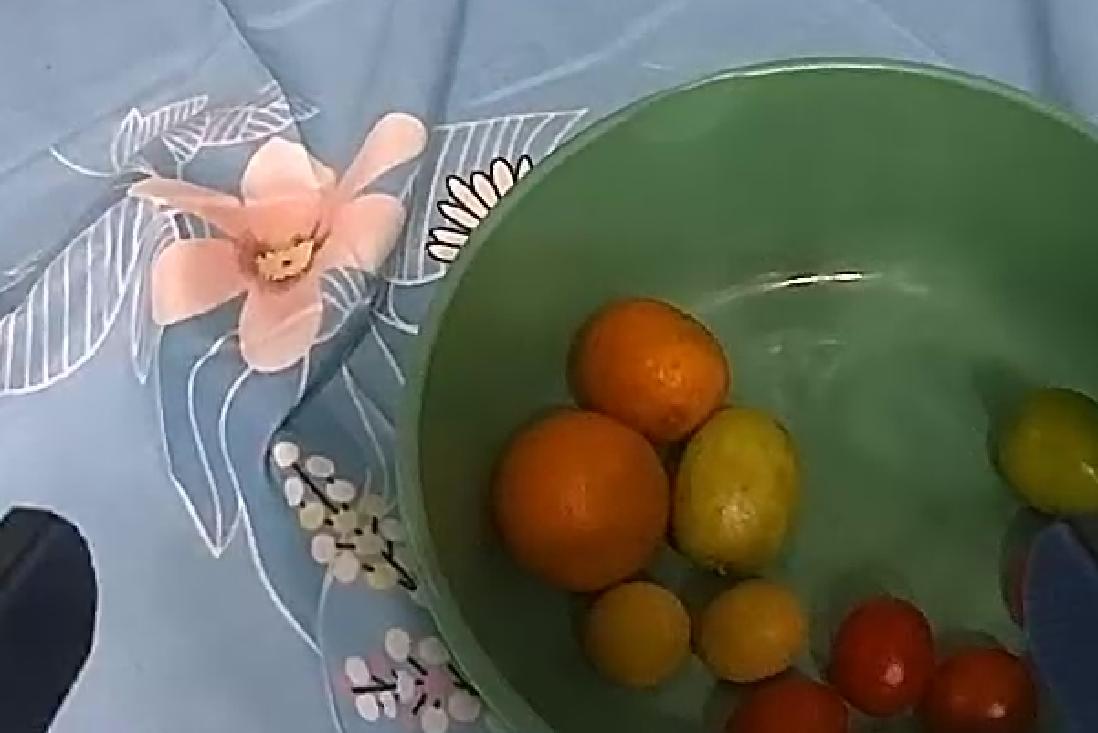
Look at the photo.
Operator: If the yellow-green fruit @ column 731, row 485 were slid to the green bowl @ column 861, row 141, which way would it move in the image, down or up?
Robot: up
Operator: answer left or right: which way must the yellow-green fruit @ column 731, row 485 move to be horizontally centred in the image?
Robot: left
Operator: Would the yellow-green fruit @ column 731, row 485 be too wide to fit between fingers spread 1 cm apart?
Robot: yes
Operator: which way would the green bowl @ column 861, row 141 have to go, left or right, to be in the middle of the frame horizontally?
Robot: left
